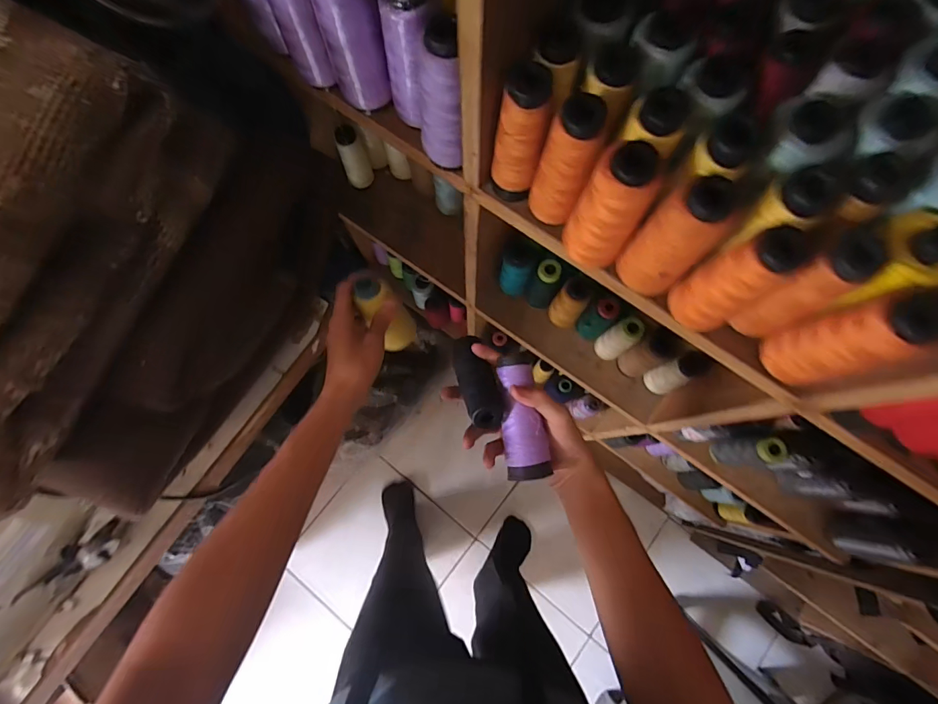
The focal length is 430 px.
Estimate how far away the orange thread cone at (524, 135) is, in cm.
33.8
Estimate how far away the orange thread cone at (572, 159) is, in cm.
32.6
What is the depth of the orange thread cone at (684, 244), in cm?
31.7
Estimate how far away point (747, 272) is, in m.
0.290
